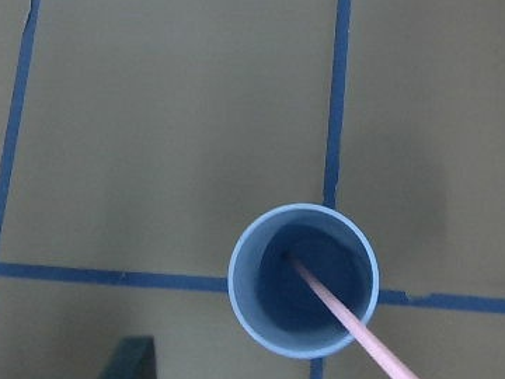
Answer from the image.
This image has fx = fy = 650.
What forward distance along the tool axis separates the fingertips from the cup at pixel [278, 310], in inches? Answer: Roughly 9.7 inches.
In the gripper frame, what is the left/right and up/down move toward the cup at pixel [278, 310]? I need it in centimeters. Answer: The gripper should go 2.8 centimeters to the left and 9.8 centimeters down.
